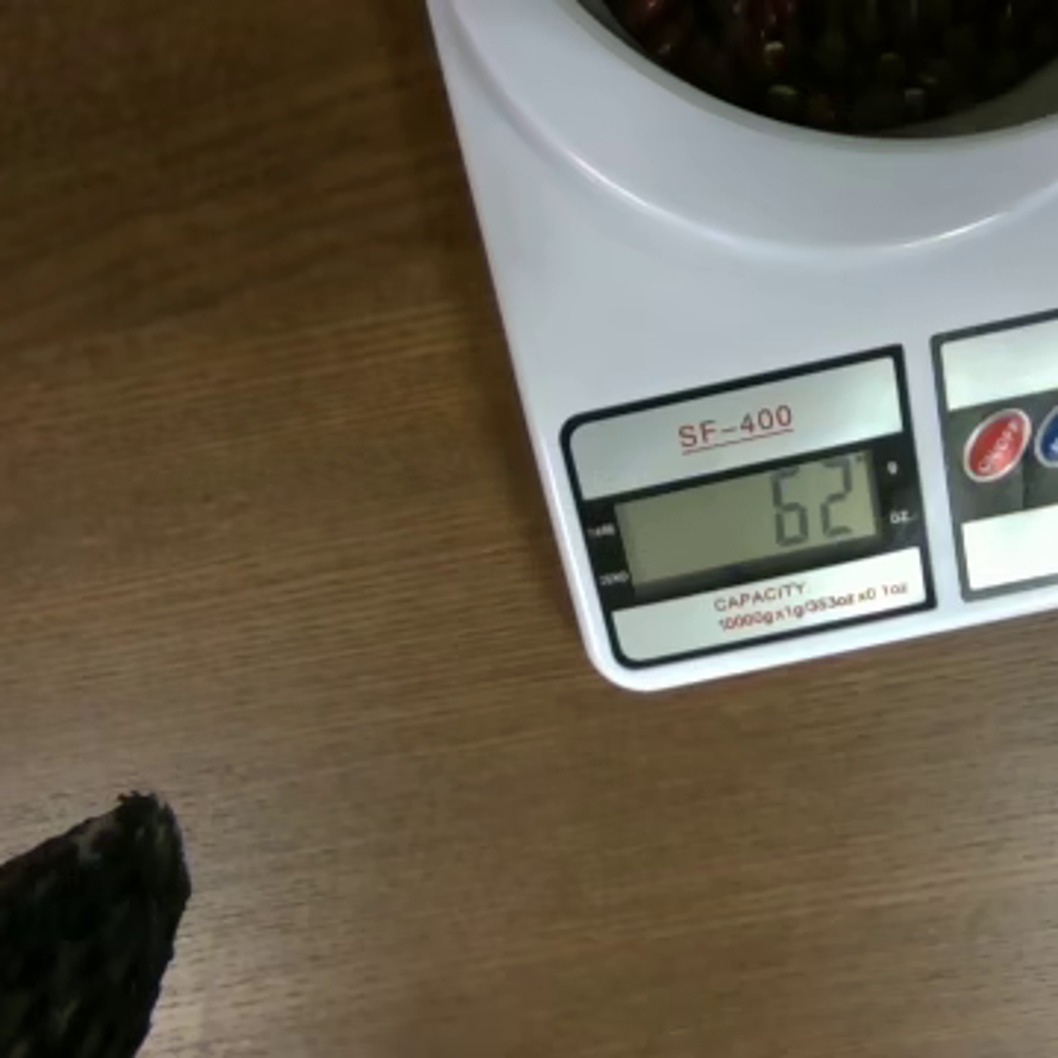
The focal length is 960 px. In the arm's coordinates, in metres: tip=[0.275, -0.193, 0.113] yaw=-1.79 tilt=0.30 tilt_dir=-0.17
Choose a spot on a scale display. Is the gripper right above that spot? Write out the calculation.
Scale display: at (780, 512)
Spot straight below the gripper: (652, 615)
Gap right in the picture ~ 0.026 m
Gap up in the picture ~ 0.023 m
Picture right, in the arm's axes = (cos(yaw), sin(yaw)) = (cos(-1.79), sin(-1.79)) = (-0.217, -0.976)
Picture up, in the arm's axes = (-sin(yaw), cos(yaw)) = (0.976, -0.217)
Move = gap right * picture right + gap up * picture up = 0.026 * (-0.217, -0.976) + 0.023 * (0.976, -0.217) = (0.017, -0.030) m
Target = tip + move = (0.275, -0.193) + (0.017, -0.030) = (0.292, -0.223) m
Distance to move = sqrt(0.017**2 + (-0.030)**2) = 0.034 m
Lined up (within 0.02 m)? 0.034 >= 0.02, so no
